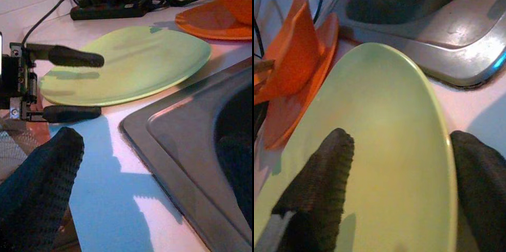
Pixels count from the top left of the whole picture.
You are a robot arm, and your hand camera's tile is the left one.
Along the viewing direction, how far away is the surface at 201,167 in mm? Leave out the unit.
155
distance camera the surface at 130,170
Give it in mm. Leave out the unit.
171
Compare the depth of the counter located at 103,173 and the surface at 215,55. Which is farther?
surface at 215,55
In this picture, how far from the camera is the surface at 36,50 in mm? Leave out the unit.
226
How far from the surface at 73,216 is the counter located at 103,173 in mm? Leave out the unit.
40
